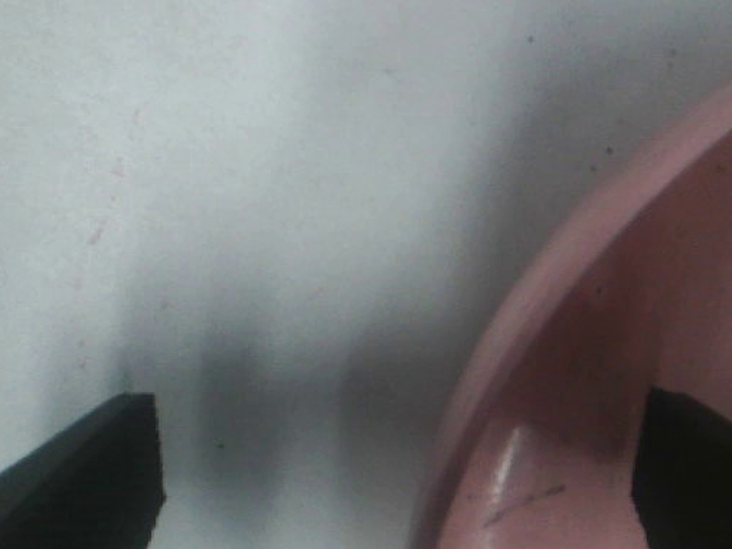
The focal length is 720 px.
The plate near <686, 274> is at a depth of 113 millimetres.
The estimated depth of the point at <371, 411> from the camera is 128 millimetres.
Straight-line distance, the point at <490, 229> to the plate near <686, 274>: 32 millimetres.
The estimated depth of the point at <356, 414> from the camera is 128 millimetres.
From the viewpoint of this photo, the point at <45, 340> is 122 millimetres away.
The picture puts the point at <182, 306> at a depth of 122 millimetres.
